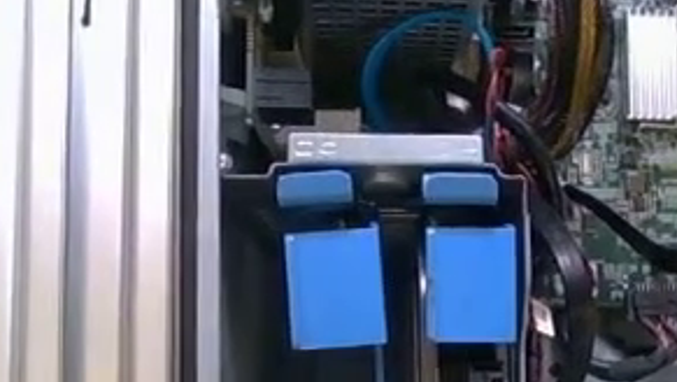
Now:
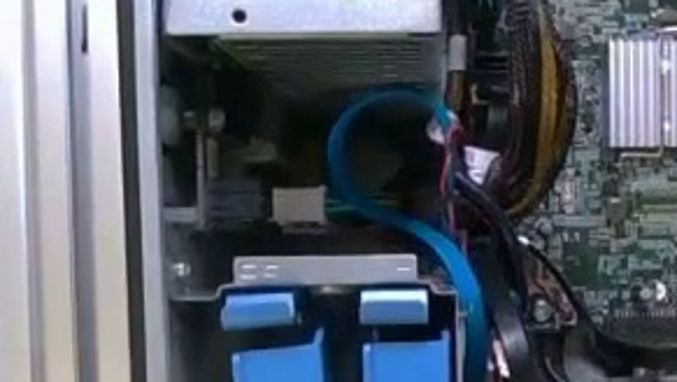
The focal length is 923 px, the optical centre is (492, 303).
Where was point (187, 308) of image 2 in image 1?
[234, 199]
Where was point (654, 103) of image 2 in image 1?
[672, 76]
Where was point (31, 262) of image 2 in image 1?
[18, 233]
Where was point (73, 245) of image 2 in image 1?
[65, 217]
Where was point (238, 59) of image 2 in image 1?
out of view
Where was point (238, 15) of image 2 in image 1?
out of view
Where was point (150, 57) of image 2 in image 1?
out of view
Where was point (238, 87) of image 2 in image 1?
out of view
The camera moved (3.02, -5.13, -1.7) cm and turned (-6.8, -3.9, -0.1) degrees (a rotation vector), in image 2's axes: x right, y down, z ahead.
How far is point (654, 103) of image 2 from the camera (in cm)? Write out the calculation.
Same point in image 1: (672, 76)
Lens distortion: small
Without the rotation = (672, 76) rotated by (6.8, 3.9, 0.1) degrees = (747, -49)
Shift in y = -49 - 103 = -152 px
Pixels from centre = -49 - 303 = -352 px
Depth = (focal length * move down - pixels from centre * move ahead) / shift = (923 * (-5.13) - (-352) * (-1.7)) / (-152) = (-4734.99 - 598.4) / (-152) = -5333.39 / (-152) = 35.1 cm
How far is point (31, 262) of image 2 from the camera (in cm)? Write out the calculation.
Same point in image 1: (18, 233)
Lens distortion: small
Without the rotation = (18, 233) rotated by (6.8, 3.9, 0.1) degrees = (88, 125)
Shift in y = 125 - 262 = -137 px
Pixels from centre = 125 - 303 = -178 px
Depth = (focal length * move down - pixels from centre * move ahead) / shift = (923 * (-5.13) - (-178) * (-1.7)) / (-137) = (-4734.99 - 302.6) / (-137) = -5037.59 / (-137) = 36.8 cm
